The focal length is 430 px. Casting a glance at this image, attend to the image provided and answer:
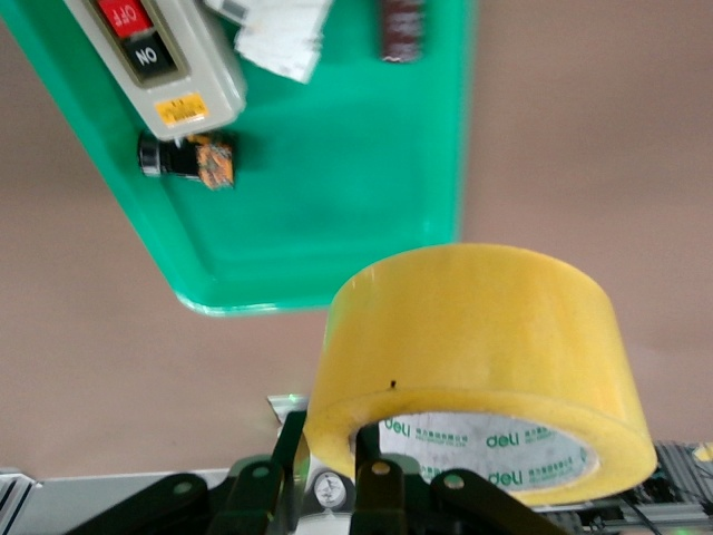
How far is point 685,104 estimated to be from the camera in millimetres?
312

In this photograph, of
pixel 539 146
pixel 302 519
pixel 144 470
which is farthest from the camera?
pixel 144 470

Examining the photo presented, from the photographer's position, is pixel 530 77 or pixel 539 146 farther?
pixel 539 146

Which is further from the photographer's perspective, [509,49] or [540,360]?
[509,49]

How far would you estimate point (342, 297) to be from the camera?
0.15 meters

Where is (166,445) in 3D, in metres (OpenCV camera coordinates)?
(-0.329, 0.294, 0.729)

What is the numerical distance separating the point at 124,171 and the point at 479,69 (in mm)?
263

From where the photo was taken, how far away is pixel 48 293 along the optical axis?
44.7cm

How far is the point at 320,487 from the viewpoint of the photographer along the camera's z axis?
1.860 ft

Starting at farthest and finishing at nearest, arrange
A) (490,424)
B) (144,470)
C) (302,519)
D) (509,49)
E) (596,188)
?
(144,470) > (302,519) > (596,188) > (509,49) > (490,424)

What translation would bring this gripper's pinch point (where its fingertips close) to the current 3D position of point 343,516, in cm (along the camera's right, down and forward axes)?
(-1.0, 24.6, 37.8)

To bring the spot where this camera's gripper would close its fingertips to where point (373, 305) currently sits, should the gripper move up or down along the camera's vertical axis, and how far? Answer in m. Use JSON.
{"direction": "up", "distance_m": 0.052}

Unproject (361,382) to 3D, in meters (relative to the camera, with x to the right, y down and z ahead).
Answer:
(0.000, 0.030, 0.117)

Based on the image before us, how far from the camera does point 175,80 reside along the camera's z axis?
24.6 centimetres

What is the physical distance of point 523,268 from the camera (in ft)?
0.41

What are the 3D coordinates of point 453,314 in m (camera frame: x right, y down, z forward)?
(0.025, 0.012, 0.117)

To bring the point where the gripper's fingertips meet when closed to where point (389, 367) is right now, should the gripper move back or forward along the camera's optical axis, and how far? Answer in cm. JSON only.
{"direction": "back", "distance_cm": 4.9}

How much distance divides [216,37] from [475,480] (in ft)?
0.85

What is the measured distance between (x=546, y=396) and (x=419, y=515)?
0.140 feet

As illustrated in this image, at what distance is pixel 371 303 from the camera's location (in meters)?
0.14

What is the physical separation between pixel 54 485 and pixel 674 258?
3.621 ft

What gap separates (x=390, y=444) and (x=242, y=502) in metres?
0.09

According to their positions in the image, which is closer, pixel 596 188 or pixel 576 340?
pixel 576 340

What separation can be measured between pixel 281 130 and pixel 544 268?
24.9cm

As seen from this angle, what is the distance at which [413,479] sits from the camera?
11.9 centimetres

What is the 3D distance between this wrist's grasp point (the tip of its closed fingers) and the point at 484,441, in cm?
6.6

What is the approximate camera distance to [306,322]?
1.606 feet
